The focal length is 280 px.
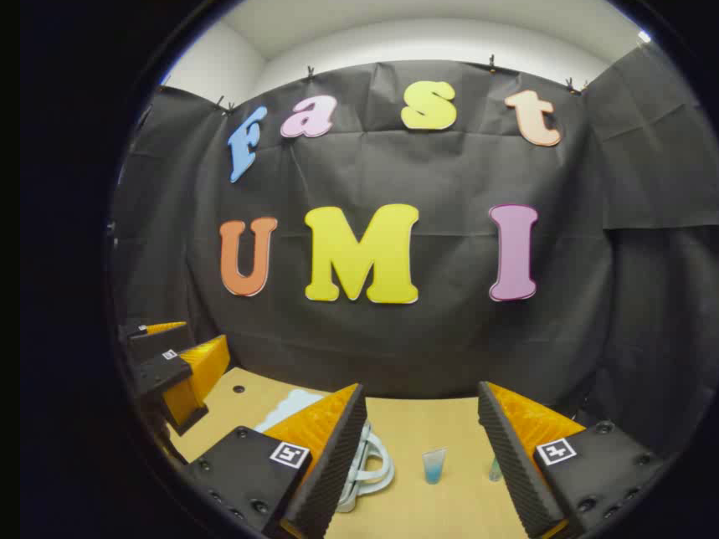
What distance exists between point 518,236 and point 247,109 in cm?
126.6

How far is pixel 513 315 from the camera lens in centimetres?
73.8

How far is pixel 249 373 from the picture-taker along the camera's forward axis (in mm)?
955

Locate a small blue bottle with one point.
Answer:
(434, 465)

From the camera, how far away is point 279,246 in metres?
0.918

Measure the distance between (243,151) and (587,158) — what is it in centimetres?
135.2

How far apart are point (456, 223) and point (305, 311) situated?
57.2 centimetres

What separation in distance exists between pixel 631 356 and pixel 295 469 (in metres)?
1.123

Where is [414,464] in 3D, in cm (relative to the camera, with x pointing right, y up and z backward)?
(10.0, -51.3, -47.5)

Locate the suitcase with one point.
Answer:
[351, 487]

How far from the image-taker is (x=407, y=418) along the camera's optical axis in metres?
0.685

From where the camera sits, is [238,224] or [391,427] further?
[238,224]

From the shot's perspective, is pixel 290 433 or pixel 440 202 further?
pixel 440 202

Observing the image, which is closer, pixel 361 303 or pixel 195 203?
pixel 361 303

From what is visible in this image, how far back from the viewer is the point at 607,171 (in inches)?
26.04

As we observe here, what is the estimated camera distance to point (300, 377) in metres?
0.909

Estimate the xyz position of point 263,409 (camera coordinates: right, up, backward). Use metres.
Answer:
(-0.325, -0.472, -0.710)

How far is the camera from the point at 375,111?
79.2 centimetres

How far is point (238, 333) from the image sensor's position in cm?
98.0
